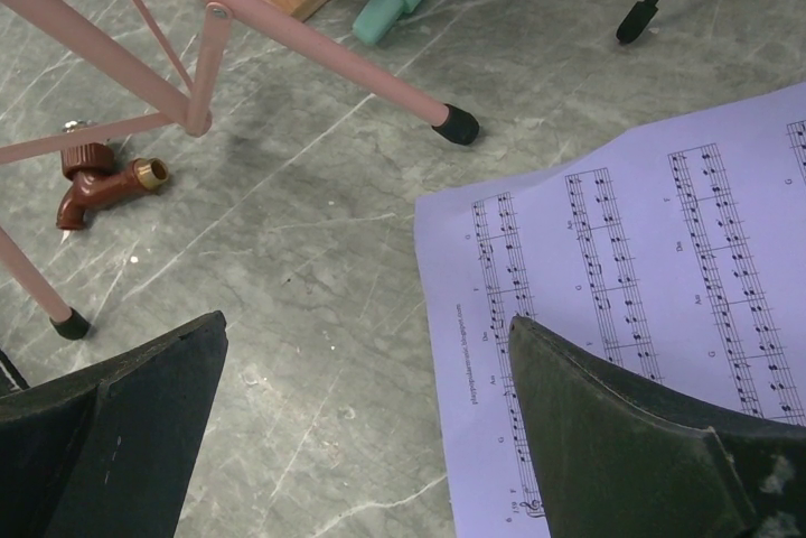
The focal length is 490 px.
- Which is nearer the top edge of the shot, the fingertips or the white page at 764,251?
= the white page at 764,251
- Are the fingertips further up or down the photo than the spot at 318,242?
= down
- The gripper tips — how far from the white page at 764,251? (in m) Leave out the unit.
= 0.208
